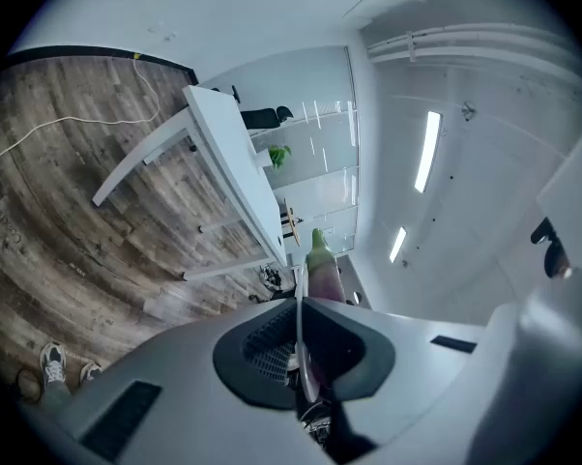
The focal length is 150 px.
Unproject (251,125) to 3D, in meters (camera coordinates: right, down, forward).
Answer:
(-0.458, -1.227, 1.416)

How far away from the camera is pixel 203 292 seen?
3.526ft

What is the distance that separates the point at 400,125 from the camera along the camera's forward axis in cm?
195.0

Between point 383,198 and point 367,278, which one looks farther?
point 367,278

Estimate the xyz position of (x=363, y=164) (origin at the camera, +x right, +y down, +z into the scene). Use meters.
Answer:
(1.515, -1.408, 2.667)

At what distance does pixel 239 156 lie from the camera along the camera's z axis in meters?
0.550

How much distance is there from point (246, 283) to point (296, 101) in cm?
277.2

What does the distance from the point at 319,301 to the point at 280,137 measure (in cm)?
265.8

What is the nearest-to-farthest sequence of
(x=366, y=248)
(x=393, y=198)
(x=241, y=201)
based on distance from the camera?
(x=241, y=201), (x=393, y=198), (x=366, y=248)

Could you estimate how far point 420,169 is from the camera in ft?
5.338

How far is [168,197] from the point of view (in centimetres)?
94.2

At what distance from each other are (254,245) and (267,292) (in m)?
0.852

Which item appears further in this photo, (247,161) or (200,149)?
(247,161)

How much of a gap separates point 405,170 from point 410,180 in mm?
227

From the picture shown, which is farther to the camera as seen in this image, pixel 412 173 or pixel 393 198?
pixel 393 198

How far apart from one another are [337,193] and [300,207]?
90.9 centimetres

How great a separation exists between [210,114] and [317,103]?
233.8 centimetres

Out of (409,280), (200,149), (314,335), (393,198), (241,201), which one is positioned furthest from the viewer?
(409,280)

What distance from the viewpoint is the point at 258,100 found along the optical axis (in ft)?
5.591

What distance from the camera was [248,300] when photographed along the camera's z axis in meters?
1.763

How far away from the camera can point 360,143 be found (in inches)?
92.20

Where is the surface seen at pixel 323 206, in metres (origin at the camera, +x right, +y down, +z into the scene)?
(0.759, -0.613, 3.337)

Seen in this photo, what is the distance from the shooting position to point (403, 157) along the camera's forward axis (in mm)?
2294
